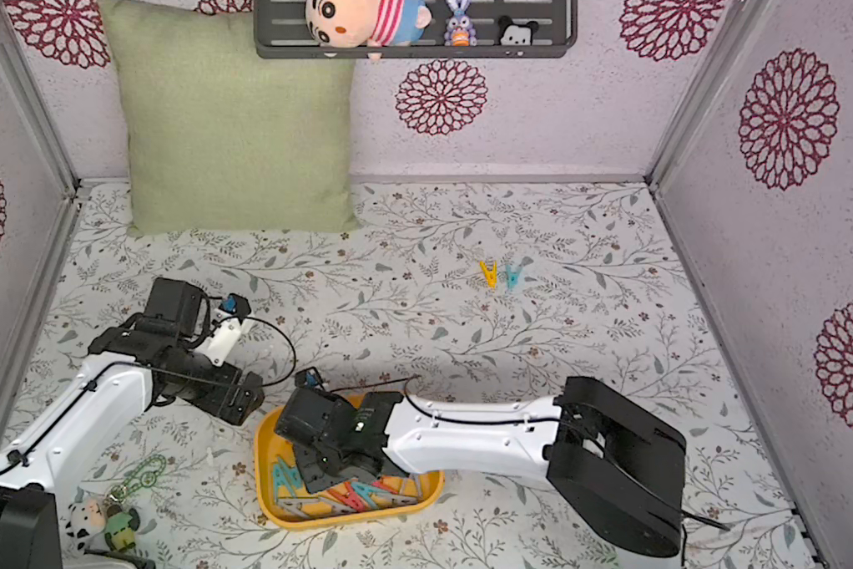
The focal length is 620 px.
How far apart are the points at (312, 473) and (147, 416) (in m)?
0.297
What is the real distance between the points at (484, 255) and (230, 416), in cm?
56.7
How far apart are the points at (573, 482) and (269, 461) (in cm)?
51.0
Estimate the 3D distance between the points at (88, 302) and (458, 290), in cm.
63.9
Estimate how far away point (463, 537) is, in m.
0.822
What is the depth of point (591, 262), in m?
1.116
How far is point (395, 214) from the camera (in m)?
1.196
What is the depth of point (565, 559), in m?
0.805
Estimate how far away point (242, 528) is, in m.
0.829
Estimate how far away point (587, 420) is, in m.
0.527
